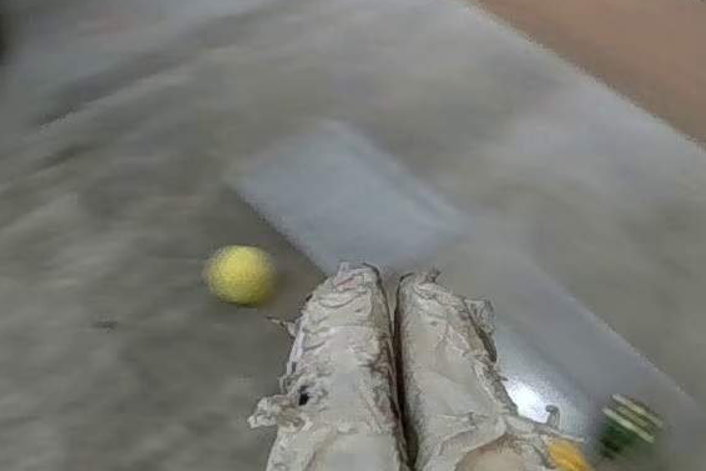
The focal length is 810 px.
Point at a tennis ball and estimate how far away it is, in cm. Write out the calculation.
Location: (242, 276)
Edge pixels: (203, 276), (275, 276)
Apparent size = 275 - 203 = 72 px
Real size ≈ 8.2 cm
Distance = focal length × real size / apparent size = 810 × 8.2 / 72 = 92.2 cm
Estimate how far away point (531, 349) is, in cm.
89.3
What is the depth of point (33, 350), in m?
0.927
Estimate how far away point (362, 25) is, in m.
1.302
